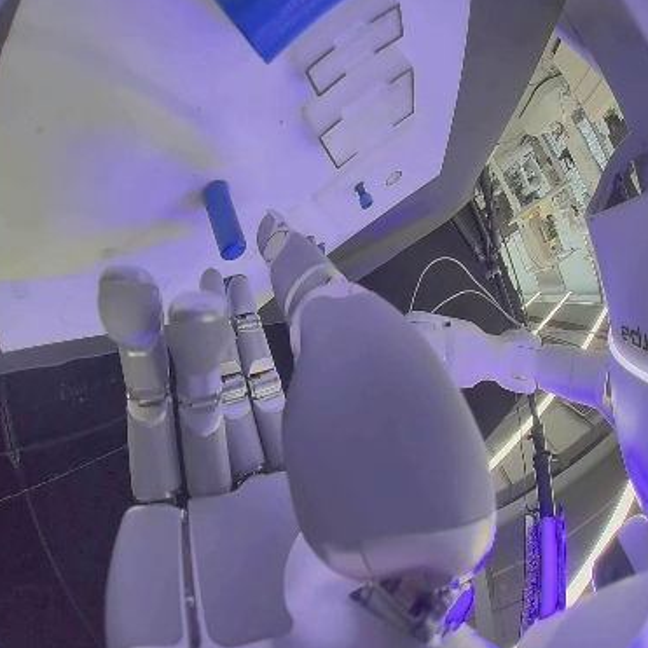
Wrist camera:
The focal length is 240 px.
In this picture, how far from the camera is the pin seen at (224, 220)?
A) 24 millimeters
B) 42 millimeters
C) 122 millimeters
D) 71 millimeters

C)

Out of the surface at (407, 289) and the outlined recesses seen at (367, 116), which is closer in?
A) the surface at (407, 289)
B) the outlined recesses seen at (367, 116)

B)

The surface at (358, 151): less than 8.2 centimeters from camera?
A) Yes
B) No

B)

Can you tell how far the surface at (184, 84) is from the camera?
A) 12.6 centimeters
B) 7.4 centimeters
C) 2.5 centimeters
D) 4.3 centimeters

B)

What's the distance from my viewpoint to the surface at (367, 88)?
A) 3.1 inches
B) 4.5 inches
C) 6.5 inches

B)

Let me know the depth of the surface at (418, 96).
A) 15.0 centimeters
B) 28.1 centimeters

A)

